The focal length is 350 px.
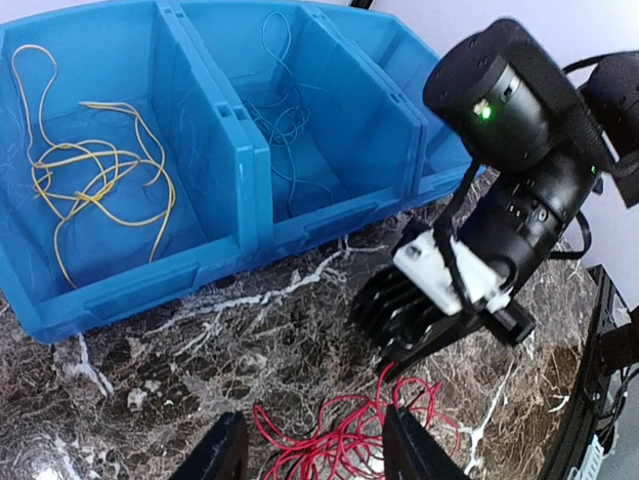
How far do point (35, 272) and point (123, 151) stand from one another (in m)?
0.142

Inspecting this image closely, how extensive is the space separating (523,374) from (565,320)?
149 mm

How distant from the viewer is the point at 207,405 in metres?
0.213

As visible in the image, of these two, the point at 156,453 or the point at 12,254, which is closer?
the point at 12,254

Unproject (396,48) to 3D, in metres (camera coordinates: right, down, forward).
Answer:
(0.104, -0.252, 0.412)

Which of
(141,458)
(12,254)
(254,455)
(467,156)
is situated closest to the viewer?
(12,254)

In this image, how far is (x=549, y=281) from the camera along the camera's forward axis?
43.1cm

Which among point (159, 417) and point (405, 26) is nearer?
point (159, 417)

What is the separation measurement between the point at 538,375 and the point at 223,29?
0.509 meters

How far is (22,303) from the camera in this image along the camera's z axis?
0.435ft

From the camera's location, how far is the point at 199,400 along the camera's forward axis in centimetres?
21.3

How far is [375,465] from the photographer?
232 millimetres

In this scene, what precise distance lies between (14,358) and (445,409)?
1.145ft

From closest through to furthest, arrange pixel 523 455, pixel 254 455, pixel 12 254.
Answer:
pixel 12 254 → pixel 254 455 → pixel 523 455

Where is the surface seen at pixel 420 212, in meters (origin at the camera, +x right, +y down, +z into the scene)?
(0.113, -0.030, 0.384)

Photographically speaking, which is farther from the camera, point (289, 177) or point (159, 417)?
point (289, 177)

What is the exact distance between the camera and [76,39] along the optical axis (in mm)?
212

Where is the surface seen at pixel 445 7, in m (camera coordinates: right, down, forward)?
(0.243, -0.438, 0.538)

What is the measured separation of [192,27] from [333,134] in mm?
171

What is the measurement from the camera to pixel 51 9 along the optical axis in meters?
0.260

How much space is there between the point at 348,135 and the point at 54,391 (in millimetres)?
323

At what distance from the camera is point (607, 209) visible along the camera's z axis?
494 millimetres

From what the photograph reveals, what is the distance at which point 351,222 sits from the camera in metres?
0.285
